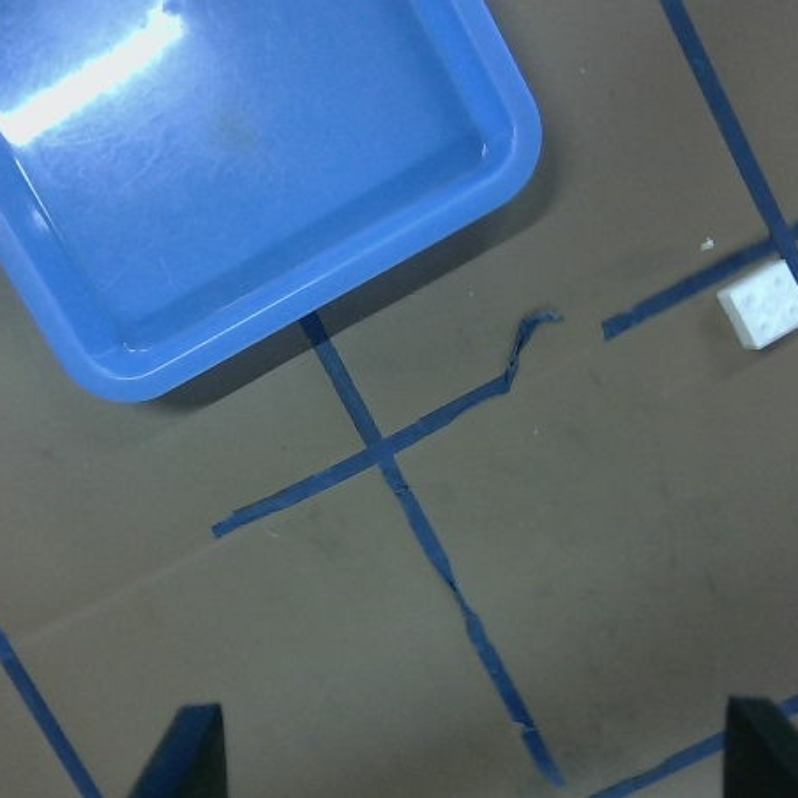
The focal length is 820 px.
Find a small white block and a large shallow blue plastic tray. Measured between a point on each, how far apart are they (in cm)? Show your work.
Small white block: at (765, 304), depth ≈ 41.0 cm
Large shallow blue plastic tray: at (180, 172), depth ≈ 42.3 cm
Difference across the image ≈ 30.4 cm
Depth difference = 42.3 - 41.0 = 1.3 cm
Total distance = √(difference across the image² + depth difference²) = √(30.4² + 1.3²) = 30.4 cm
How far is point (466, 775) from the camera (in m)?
0.465
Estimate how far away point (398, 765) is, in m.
0.465
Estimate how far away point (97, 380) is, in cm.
40.8
